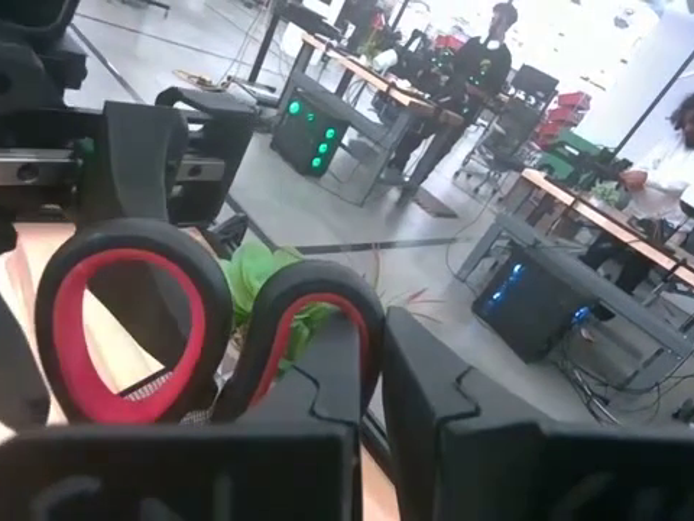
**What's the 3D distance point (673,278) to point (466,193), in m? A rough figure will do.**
2.0

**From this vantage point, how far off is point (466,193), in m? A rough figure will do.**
4.4

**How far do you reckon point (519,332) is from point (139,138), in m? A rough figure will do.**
2.9

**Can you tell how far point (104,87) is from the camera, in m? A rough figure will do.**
3.1

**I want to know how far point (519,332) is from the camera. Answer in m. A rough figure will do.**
2.8

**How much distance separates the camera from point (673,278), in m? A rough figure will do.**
2.6

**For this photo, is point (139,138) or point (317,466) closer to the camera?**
point (317,466)

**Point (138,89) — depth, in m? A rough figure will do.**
3.3

